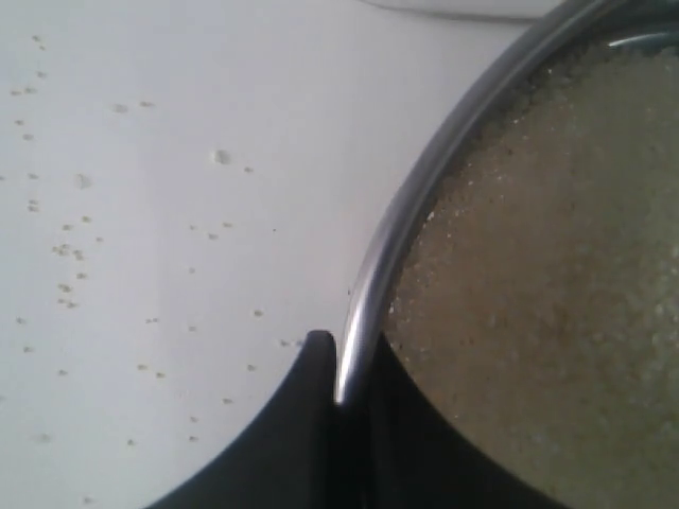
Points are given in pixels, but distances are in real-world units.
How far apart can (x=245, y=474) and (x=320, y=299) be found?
96mm

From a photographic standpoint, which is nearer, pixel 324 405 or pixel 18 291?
pixel 324 405

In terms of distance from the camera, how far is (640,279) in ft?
0.52

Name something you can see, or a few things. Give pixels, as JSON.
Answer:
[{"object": "sieve", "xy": [408, 207]}]

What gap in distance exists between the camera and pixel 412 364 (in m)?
0.14

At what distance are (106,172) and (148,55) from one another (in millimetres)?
36

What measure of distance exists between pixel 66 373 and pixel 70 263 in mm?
32

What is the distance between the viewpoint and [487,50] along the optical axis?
164 mm

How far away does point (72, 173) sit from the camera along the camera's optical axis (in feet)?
0.50

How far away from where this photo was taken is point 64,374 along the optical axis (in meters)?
0.15

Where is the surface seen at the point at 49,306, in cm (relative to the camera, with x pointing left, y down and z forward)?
(8.3, 2.2, 15.3)

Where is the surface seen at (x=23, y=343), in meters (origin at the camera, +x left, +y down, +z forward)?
(0.091, 0.032, 0.152)

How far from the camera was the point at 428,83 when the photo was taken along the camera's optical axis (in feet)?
0.53

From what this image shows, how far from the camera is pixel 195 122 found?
0.15 m

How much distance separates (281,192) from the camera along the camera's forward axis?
158mm

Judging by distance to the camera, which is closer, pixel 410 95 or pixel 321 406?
pixel 321 406

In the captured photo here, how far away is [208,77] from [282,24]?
27mm
